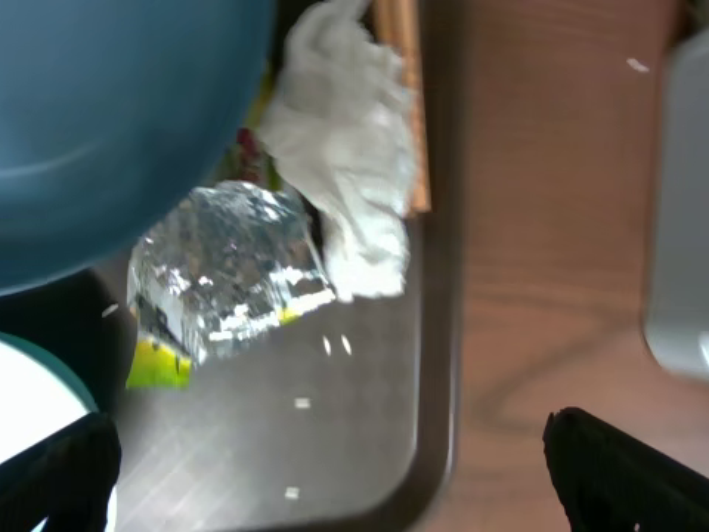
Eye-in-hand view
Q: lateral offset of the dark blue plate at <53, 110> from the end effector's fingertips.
left: 4.2 in
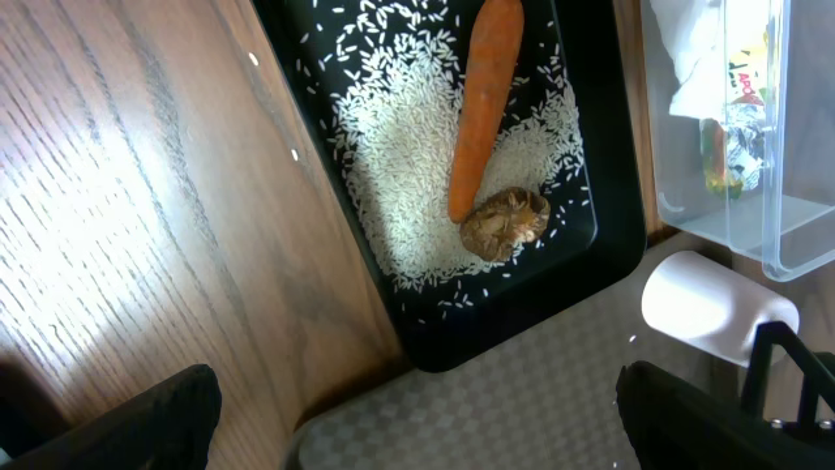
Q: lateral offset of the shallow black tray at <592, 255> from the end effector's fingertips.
right: 5.3 in
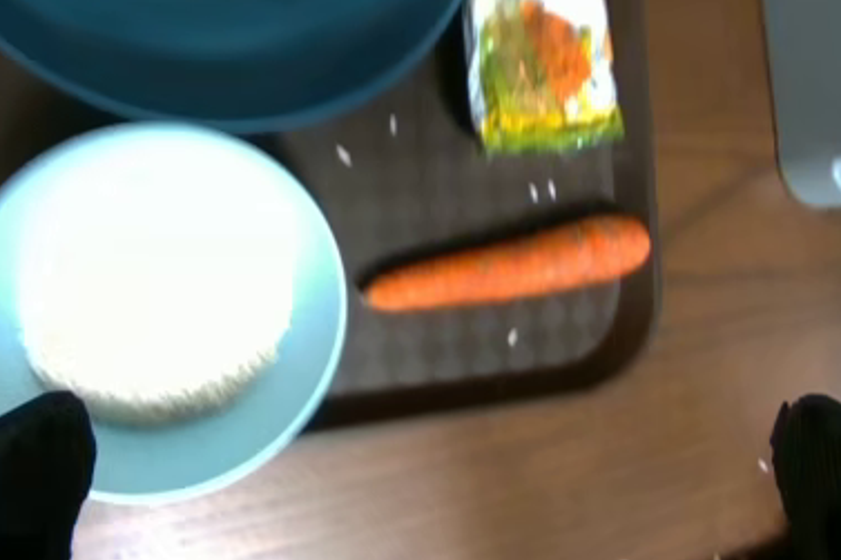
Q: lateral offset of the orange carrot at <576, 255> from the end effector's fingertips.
right: 2.3 in
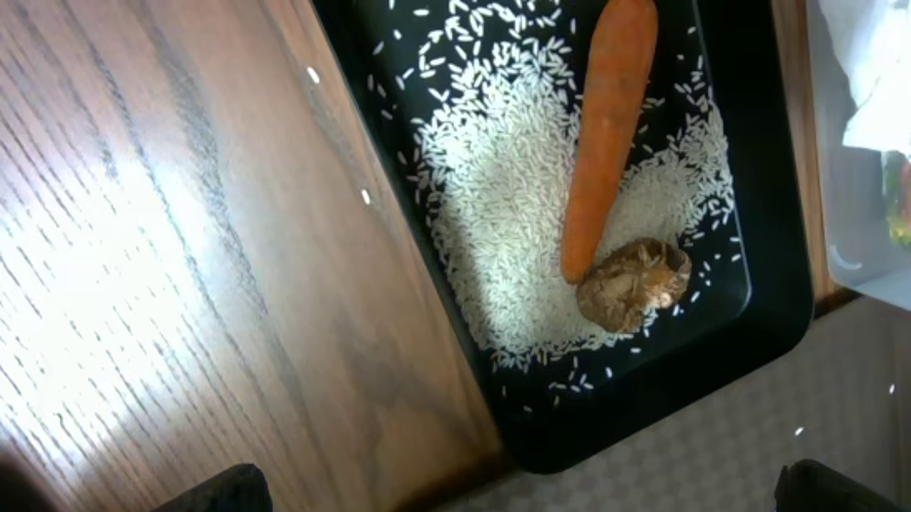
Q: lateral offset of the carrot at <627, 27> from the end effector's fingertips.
right: 1.7 in
